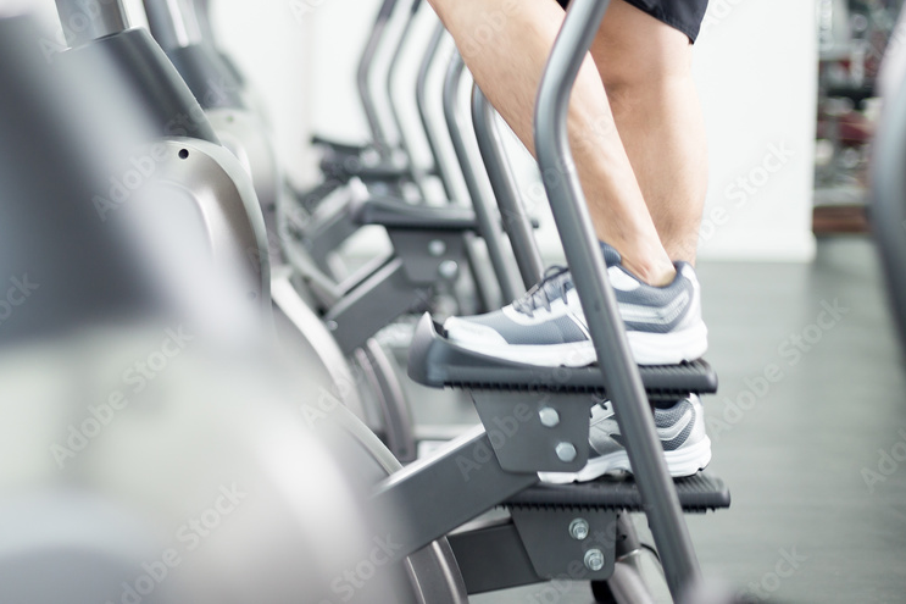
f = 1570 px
Question: How long do you think the sneaker near (565, 321) is, in meters? Number only.
Answer: 0.28

Question: What's the biggest dimension of the black rubber pedal near (524, 377), in meters? Number only.
Answer: 0.34

Question: How far into the scene is the black rubber pedal near (524, 377), counting from the camera, in meters? Number only.
Answer: 1.73

Question: From this vantage point, how far off is the shoe sole near (584, 350), in meters? Number only.
Answer: 1.73

Question: Checking: how far is the sneaker near (565, 321) from my camera right now, in meters? Number only.
Answer: 1.74

Question: Estimate the actual length of the shoe sole near (584, 350). Use meters. Number only.
Answer: 0.28

